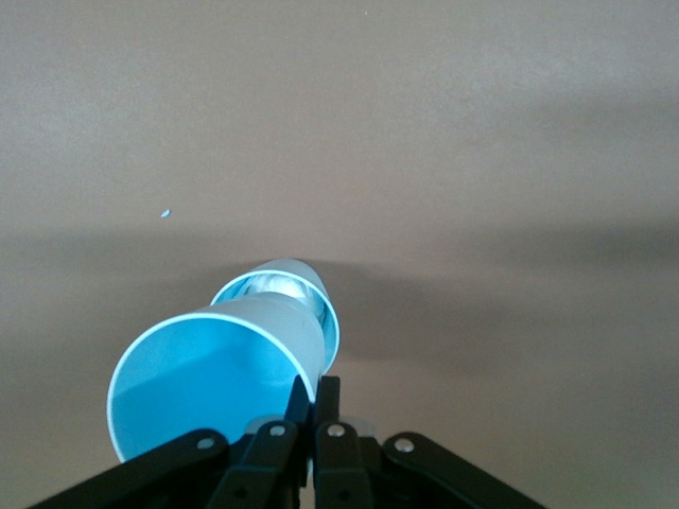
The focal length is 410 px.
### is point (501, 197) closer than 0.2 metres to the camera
No

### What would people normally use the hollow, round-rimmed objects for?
Holding drinks

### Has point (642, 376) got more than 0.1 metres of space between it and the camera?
Yes

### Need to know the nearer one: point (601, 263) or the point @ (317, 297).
point @ (317, 297)

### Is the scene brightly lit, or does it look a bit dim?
It looks a bit dim, with soft shadows across the surface.

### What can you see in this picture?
Two light blue cups, a black gripper, and a tiny pale blue speck on a plain brownish-grey surface.

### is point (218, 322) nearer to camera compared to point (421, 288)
Yes

